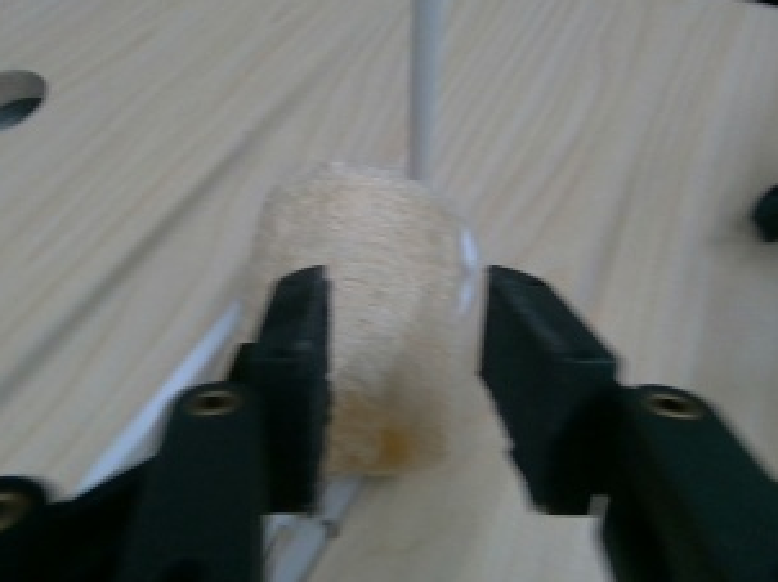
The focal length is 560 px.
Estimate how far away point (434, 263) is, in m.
0.151
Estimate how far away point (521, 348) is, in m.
0.085
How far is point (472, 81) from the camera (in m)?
0.273
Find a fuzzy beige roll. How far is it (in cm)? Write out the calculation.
Position in the image: (356, 220)
Endpoints: (355, 166), (355, 472)
Size in pixels = 472 − 166 = 306 px
Real size ≈ 8.4 cm
Distance from the camera = focal length × real size ÷ size in pixels = 560 × 8.4 ÷ 306 = 15.4 cm
